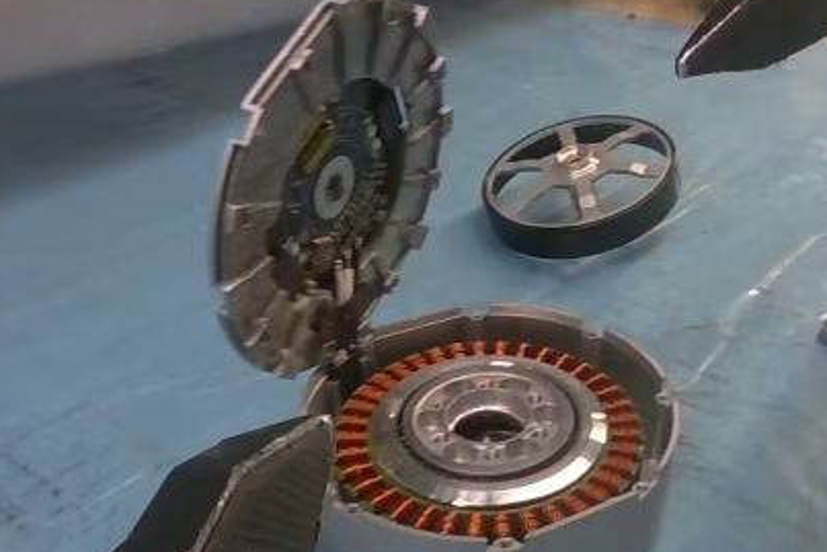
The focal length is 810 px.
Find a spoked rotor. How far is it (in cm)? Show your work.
Pixel: (579, 183)
Edges: (488, 218), (675, 156)
Size in the image = √((675 - 488)² + (218 - 156)²) = 197 px
Physical size ≈ 8.0 cm
Depth = focal length · physical size / size in the image = 810 · 8.0 / 197 = 32.9 cm
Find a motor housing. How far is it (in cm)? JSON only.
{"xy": [489, 456], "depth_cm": 18.9}
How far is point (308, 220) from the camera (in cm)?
18.3
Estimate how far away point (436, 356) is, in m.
0.22
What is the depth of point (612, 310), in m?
0.29
